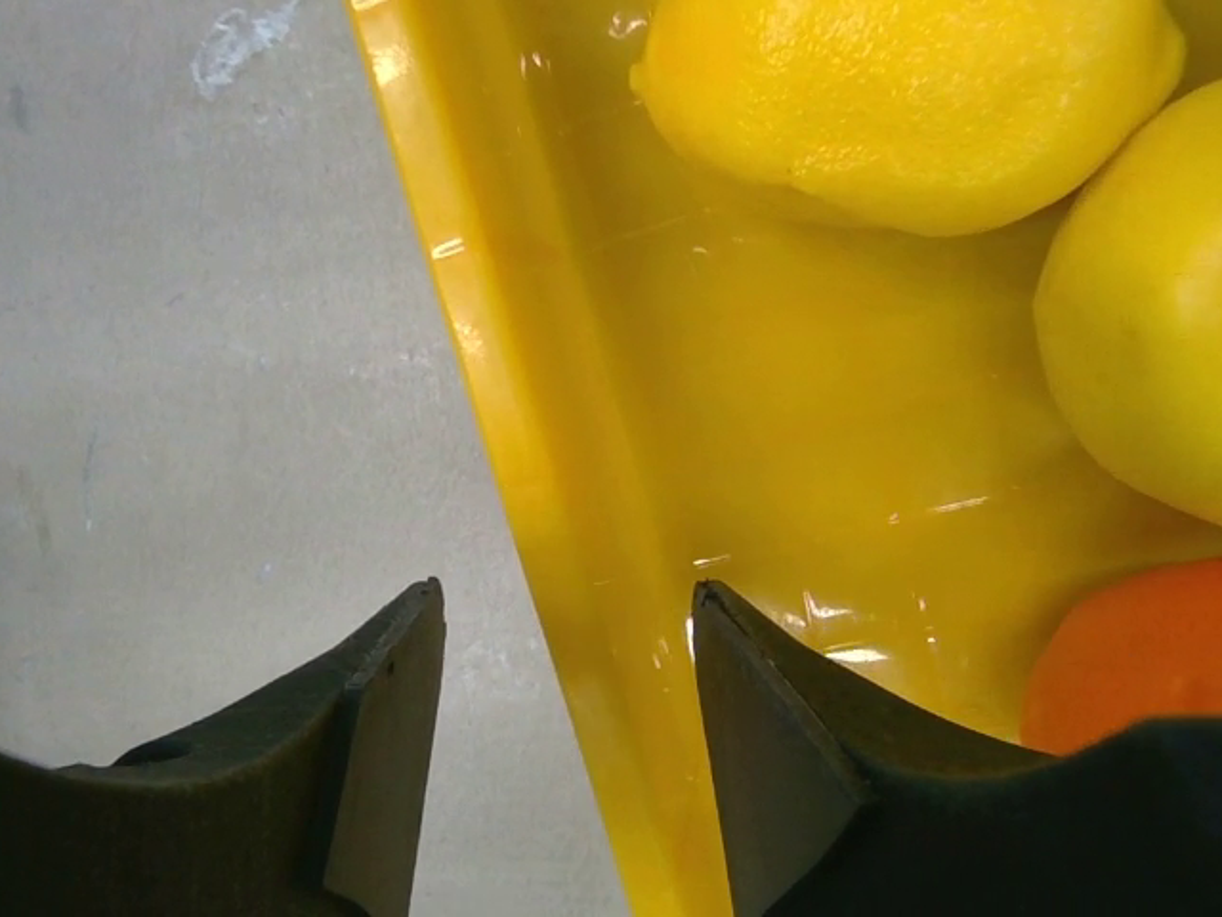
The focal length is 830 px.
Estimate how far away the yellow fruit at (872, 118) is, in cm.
12.8
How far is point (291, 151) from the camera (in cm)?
20.3
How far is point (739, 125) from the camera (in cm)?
12.8
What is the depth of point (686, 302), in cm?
19.2
